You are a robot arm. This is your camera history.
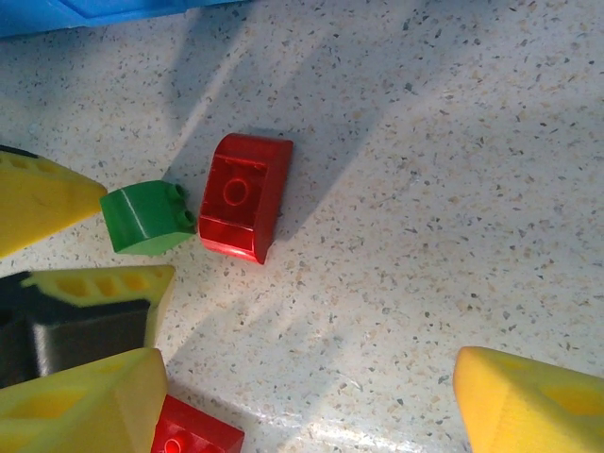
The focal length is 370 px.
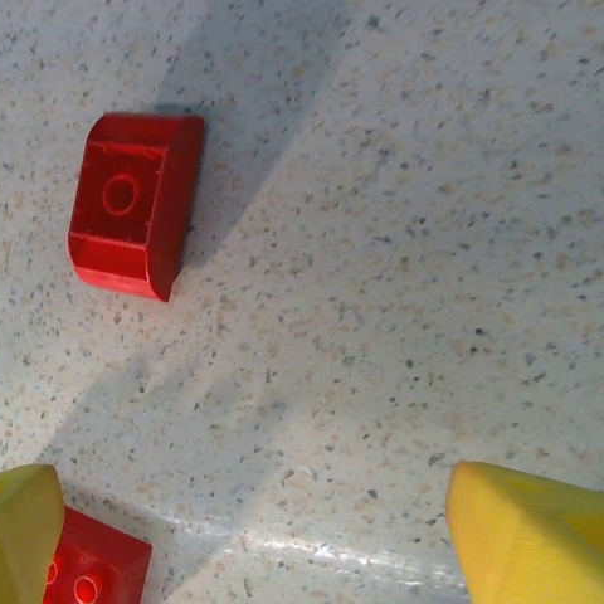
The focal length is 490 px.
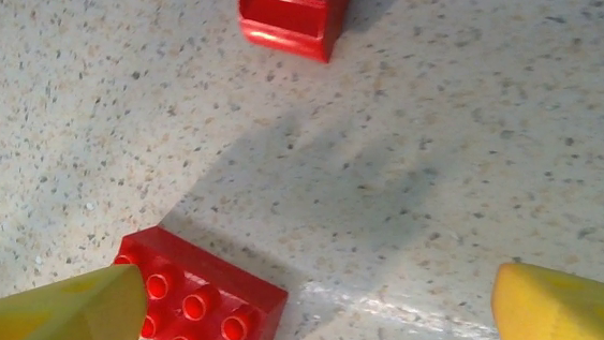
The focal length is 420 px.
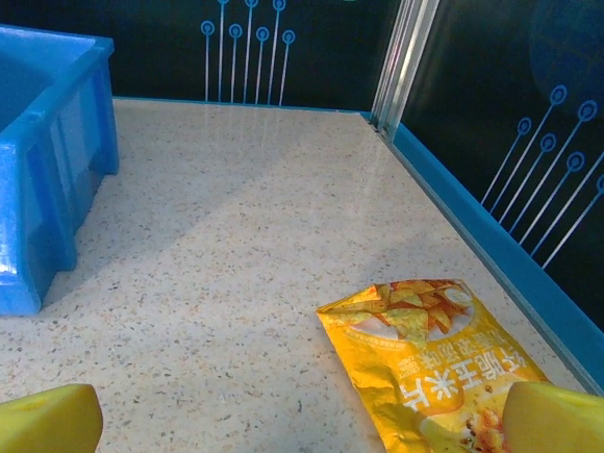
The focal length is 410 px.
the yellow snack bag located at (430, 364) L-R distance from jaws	79 mm right
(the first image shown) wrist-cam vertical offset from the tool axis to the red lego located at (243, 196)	9 mm up
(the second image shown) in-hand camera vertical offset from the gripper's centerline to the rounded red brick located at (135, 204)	33 mm up
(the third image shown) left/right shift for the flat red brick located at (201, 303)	39 mm left
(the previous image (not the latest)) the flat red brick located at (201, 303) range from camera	143 mm
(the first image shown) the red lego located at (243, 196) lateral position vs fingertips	30 mm left
